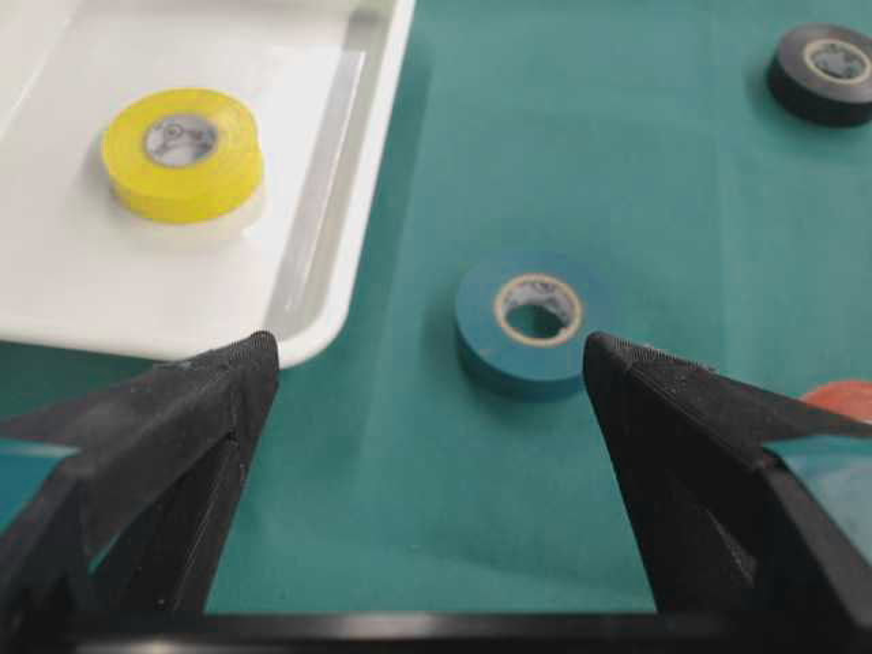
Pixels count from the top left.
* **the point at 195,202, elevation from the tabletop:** 1.5 centimetres
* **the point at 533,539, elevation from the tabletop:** 0.0 centimetres
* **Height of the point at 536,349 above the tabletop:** 1.7 centimetres
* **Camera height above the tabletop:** 32.2 centimetres
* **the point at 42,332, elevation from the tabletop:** 4.1 centimetres
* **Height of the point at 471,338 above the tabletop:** 1.7 centimetres
